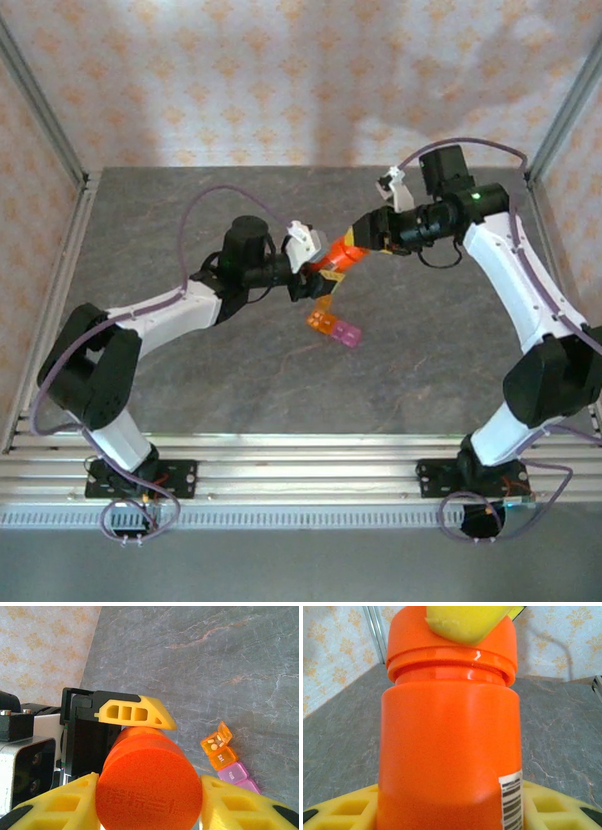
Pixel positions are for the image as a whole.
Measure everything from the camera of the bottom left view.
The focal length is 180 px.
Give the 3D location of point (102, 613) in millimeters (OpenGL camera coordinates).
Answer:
(-171, 357, -629)

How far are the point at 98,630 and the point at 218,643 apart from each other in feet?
1.500

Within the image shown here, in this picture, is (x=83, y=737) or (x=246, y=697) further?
(x=246, y=697)

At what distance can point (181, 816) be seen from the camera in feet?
0.265

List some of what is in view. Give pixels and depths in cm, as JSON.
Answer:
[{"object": "table", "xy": [233, 652], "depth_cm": 32.0}, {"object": "containers", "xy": [228, 760], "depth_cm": 29.1}]

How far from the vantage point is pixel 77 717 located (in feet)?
0.505

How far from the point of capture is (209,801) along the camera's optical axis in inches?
2.86

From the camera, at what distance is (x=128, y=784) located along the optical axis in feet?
0.259

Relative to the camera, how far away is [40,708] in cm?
21.2

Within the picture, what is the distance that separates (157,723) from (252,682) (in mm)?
228

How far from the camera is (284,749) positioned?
10.28 inches

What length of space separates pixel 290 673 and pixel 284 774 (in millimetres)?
146

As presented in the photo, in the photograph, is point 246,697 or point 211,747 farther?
point 211,747

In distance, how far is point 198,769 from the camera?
347mm

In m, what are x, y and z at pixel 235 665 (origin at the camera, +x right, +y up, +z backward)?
(0.146, 0.089, -0.317)

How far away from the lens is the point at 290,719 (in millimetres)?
259

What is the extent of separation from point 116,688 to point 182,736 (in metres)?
0.265

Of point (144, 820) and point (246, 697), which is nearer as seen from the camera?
point (144, 820)
